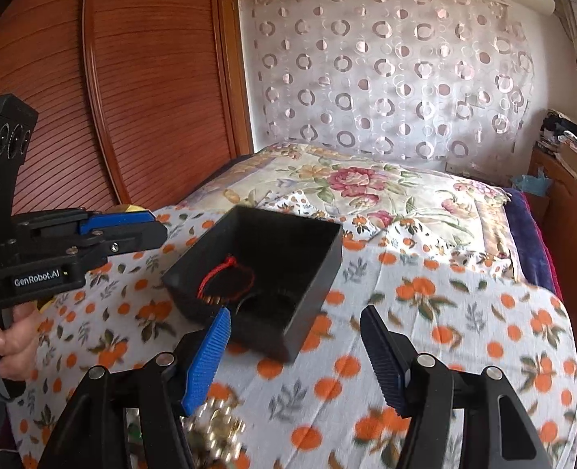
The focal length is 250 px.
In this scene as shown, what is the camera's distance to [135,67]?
65.4 centimetres

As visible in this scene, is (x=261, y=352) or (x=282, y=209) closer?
(x=261, y=352)

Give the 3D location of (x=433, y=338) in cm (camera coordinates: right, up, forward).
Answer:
(12.7, -9.0, 17.9)

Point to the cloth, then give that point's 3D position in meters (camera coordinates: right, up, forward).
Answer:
(439, 307), at (0.147, -0.070, 0.204)

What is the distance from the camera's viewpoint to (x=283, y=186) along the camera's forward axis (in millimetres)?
1039

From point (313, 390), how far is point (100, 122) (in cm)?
94.6

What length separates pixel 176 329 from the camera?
0.217m

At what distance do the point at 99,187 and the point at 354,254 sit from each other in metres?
0.901

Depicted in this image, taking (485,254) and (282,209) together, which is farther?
(282,209)

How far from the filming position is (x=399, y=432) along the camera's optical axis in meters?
0.122

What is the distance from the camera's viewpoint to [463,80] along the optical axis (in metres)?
1.204

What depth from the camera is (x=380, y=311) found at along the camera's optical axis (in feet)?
0.701

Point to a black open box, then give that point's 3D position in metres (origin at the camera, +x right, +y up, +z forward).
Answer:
[297, 254], at (0.009, -0.021, 0.264)

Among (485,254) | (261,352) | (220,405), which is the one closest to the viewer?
(220,405)

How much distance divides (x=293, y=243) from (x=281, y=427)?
0.177 meters

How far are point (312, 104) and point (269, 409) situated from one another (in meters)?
2.123

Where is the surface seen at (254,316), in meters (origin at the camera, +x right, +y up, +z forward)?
(-0.030, -0.072, 0.212)

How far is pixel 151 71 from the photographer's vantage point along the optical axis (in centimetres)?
72.8

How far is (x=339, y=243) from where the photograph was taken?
0.231 meters
